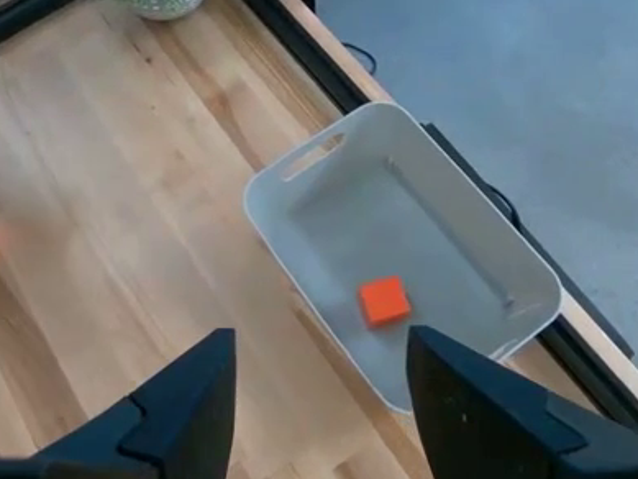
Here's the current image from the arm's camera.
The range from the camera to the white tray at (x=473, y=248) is 436 millimeters.
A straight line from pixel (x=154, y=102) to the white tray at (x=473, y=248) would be 317 millimeters long.
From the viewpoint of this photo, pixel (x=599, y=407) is 410 millimeters away.
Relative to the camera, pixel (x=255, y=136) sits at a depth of 487 millimeters.
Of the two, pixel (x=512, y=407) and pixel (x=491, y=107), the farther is pixel (x=491, y=107).
